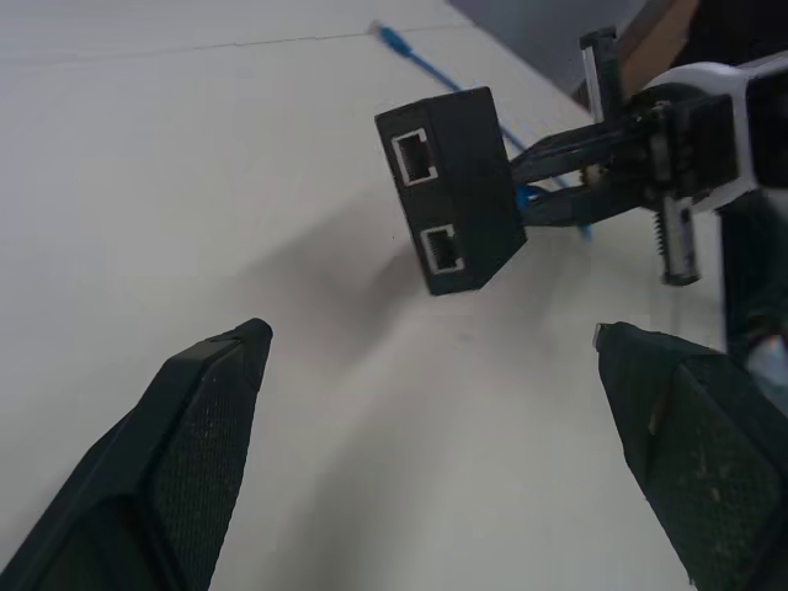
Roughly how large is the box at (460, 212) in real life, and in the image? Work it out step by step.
Physical span ≈ 5.8 cm
Edge pixels: (430, 97), (480, 287)
Span in the image = √((480 − 430)² + (287 − 97)²) = 196 px
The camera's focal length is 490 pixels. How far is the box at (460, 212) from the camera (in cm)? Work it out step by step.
Depth = focal length × physical span / span in the image = 490 × 5.8 / 196 = 14.5 cm
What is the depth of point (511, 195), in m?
0.167
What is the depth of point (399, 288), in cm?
22.7
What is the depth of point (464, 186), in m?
0.145
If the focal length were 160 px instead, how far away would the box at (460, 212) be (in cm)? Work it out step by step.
Depth = focal length × physical span / span in the image = 160 × 5.8 / 196 = 4.7 cm
